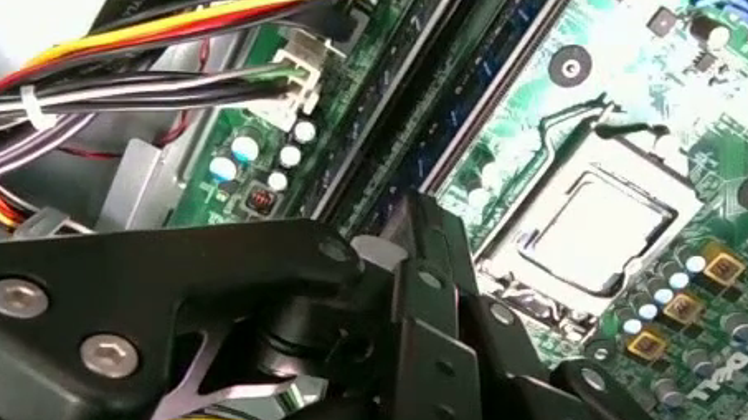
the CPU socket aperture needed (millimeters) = 57
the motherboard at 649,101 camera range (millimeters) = 187
